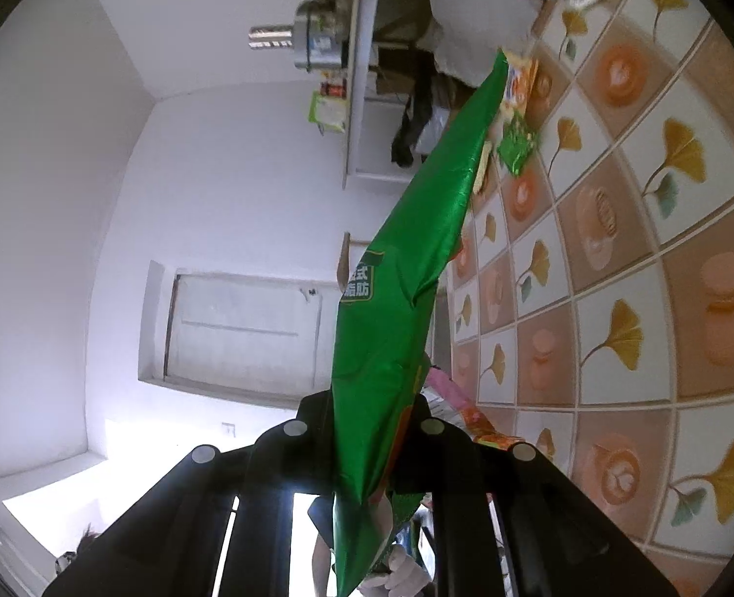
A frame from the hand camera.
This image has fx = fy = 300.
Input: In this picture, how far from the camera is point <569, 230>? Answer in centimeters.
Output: 21.5 cm.
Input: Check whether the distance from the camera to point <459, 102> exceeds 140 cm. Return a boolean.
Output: False
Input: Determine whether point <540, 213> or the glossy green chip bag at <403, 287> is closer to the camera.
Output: The glossy green chip bag at <403, 287>.
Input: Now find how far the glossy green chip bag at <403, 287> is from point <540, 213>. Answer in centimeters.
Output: 26.1 cm.
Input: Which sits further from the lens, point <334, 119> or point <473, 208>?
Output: Point <334, 119>.
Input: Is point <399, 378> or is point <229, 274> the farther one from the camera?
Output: Point <229, 274>.
